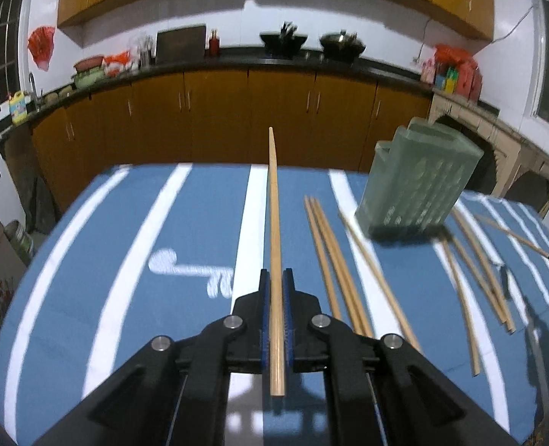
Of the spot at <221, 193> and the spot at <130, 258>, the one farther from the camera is the spot at <221, 193>.
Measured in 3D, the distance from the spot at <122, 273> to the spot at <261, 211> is 187 mm.
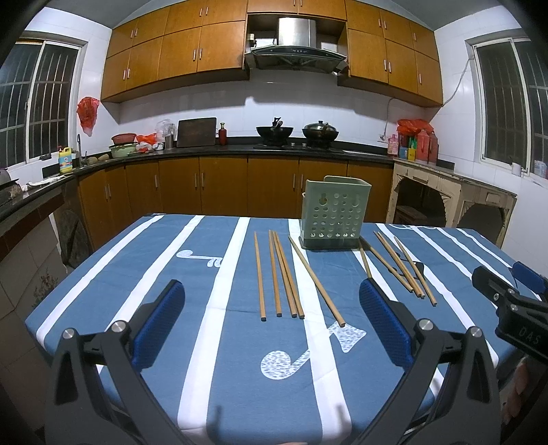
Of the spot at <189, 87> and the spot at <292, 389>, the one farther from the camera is the spot at <189, 87>.
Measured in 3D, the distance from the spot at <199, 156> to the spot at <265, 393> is 1571 mm.
